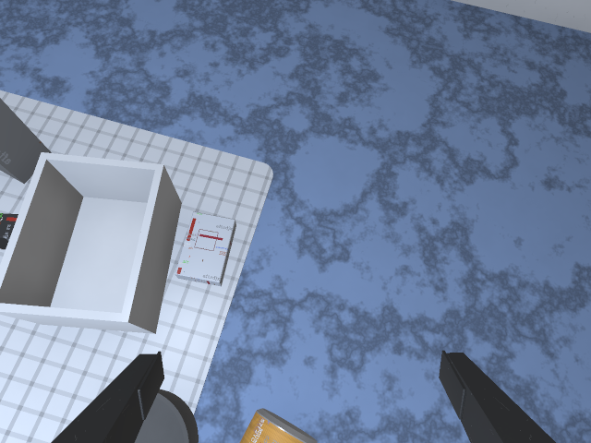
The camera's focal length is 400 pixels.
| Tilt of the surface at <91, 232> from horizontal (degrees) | 0 |
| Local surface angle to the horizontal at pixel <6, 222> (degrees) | 0 |
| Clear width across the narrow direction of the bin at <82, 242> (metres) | 0.105 |
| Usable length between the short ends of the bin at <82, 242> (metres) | 0.139 |
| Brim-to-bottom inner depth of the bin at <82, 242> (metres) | 0.086 |
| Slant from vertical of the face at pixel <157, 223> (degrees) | 0 |
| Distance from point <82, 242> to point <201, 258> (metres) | 0.138 |
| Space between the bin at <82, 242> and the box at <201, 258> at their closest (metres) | 0.013 |
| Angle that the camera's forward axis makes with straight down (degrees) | 22 |
